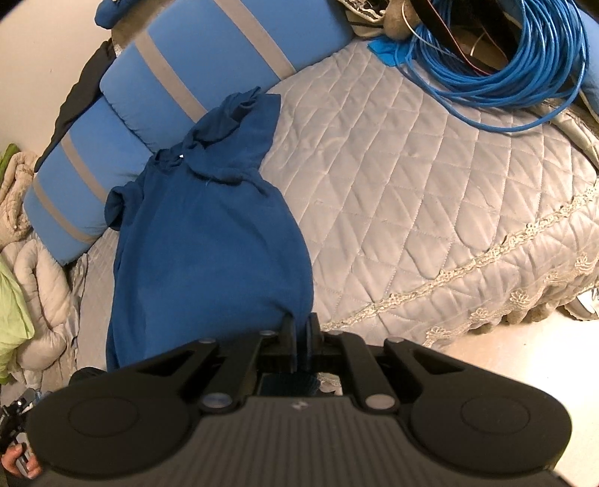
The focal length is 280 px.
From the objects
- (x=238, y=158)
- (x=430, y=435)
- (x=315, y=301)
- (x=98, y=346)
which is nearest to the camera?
(x=430, y=435)

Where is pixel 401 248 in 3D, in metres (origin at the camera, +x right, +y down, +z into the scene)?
(0.108, -0.004, 0.277)

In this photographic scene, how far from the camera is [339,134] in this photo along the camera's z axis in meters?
0.39

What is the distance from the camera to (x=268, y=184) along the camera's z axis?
0.40 metres

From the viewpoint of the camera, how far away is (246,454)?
1.56 inches

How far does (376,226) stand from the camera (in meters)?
0.30

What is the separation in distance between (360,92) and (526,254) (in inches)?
13.92

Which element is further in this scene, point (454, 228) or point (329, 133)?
point (329, 133)

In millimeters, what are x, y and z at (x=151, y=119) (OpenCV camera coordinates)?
(-367, -333, 571)

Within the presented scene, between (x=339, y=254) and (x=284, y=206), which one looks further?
(x=284, y=206)

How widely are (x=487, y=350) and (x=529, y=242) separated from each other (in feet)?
1.12

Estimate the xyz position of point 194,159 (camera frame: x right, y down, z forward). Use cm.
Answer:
(-21.5, -19.2, 52.9)

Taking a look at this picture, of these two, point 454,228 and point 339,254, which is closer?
point 454,228

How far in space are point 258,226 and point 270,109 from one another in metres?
0.27

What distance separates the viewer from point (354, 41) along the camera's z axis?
18.21 inches

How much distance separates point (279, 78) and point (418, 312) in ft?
1.80

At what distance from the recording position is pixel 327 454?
0.04 metres

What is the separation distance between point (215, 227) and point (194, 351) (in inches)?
14.01

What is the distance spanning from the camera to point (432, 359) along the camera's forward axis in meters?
0.07

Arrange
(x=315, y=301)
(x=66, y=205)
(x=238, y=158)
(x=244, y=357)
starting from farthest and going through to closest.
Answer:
1. (x=66, y=205)
2. (x=238, y=158)
3. (x=315, y=301)
4. (x=244, y=357)

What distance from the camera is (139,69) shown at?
0.48 m

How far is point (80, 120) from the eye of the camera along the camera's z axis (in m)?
0.55

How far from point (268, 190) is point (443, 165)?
236mm
